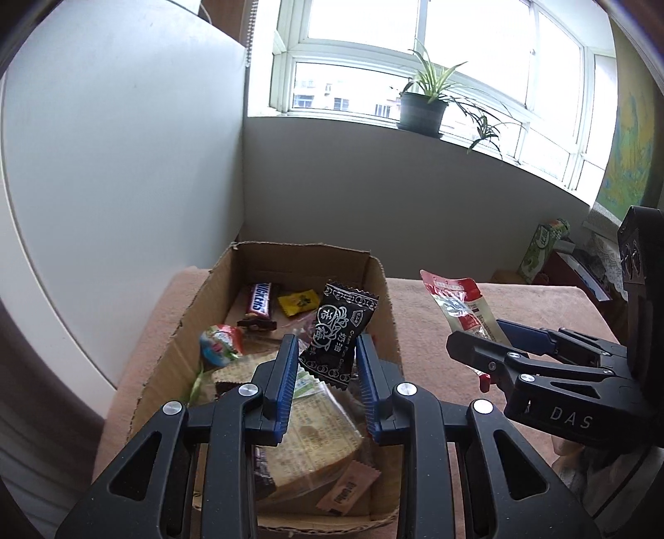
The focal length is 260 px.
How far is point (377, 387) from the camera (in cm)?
7.5
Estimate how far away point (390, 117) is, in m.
1.221
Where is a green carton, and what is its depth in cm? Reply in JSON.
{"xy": [539, 249], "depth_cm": 76.7}
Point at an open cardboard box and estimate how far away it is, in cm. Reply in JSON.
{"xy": [376, 286], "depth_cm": 25.7}
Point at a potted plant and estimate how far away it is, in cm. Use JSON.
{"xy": [423, 103], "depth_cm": 54.4}
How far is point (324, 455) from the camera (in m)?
0.128
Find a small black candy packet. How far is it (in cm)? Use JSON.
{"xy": [340, 331], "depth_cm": 10.7}
